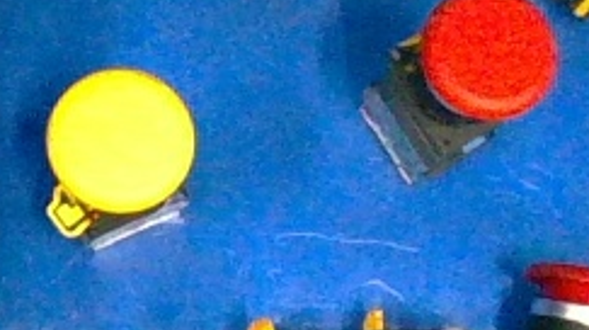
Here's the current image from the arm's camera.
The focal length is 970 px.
Input: Does the yellow button at <119, 134> span less than 0.1 m in width? Answer yes or no.
Output: yes
Input: Direction in the image for moving the yellow button at <119, 134> to the red button at <490, 54>? Answer up or down.
Output: up
Input: Should the yellow button at <119, 134> be moved right or left so that it lands in the horizontal middle of the photo?
Output: right
Input: In the photo, does the yellow button at <119, 134> lie right or left of the red button at <490, 54>?
Output: left
